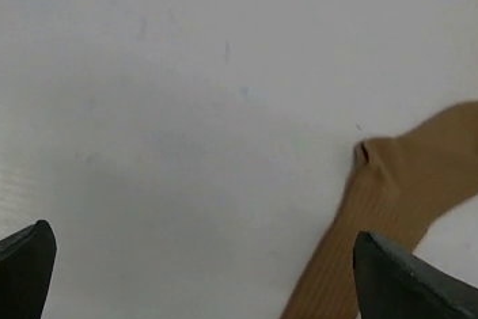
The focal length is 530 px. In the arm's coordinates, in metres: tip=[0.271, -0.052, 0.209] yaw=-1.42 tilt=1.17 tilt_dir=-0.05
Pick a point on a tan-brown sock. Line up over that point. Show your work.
Tan-brown sock: at (410, 177)
Going straight down, the gripper lands at: (77, 274)
Error right in the picture ≈ 0.265 m
Error up in the picture ≈ 0.090 m
Picture right, in the arm's axes = (cos(yaw), sin(yaw)) = (cos(-1.42), sin(-1.42)) = (0.150, -0.989)
Picture up, in the arm's axes = (-sin(yaw), cos(yaw)) = (0.989, 0.150)
Move = error right · picture right + error up · picture up = 0.265 · (0.150, -0.989) + 0.090 · (0.989, 0.150) = (0.129, -0.249) m
Goal = tip + move = (0.271, -0.052) + (0.129, -0.249) = (0.400, -0.301) m
Length of the move = √(0.129² + (-0.249)²) = 0.280 m
Lined up already (within 0.02 m)? 0.280 ≥ 0.02, so no
